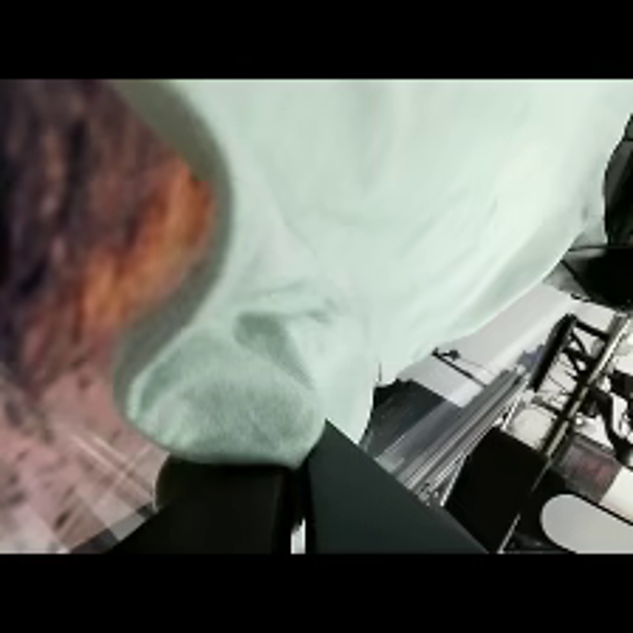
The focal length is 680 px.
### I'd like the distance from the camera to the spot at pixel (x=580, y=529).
68.1 centimeters

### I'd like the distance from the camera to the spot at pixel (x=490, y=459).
75.0 centimeters

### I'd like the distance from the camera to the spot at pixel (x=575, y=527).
68.4 centimeters

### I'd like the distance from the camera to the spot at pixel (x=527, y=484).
71.9 centimeters

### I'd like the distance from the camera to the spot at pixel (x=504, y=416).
85.7 centimeters

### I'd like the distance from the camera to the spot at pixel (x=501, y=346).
73.0 centimeters

